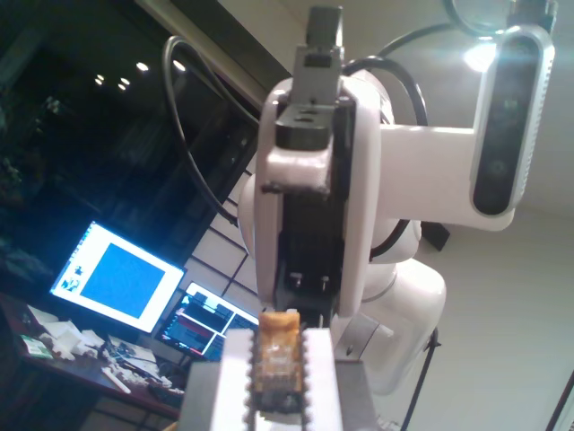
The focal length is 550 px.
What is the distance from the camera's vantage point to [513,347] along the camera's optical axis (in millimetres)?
3088

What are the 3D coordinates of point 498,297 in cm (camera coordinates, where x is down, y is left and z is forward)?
(46.2, -124.5, 326.5)

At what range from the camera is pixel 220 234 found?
10.196ft

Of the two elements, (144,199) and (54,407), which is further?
(144,199)

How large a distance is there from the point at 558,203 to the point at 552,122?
0.766 metres

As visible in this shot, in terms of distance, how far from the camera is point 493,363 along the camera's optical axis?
3106 millimetres

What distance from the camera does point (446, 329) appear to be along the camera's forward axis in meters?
3.351

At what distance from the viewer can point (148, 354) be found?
226.8cm

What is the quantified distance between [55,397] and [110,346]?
26.0cm

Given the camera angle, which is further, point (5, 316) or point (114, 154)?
point (114, 154)

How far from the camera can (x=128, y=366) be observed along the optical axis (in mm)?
1989

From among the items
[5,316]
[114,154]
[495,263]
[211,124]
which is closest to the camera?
[5,316]

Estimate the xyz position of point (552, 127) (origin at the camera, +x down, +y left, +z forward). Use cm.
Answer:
(-43.4, -125.3, 262.0)

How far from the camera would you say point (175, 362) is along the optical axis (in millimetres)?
2459

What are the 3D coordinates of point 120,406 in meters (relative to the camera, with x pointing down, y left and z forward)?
(0.799, 0.717, 2.363)

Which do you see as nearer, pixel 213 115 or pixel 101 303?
pixel 101 303

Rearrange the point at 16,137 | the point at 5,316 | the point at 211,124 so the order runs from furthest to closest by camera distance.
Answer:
the point at 211,124 → the point at 16,137 → the point at 5,316

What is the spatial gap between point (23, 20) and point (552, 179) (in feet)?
9.144

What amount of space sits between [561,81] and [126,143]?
206.8cm

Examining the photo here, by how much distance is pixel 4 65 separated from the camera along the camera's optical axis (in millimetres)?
2549

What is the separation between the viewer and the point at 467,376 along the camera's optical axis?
3148 mm

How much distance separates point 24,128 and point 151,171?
0.628m

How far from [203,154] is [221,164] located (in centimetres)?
12.6
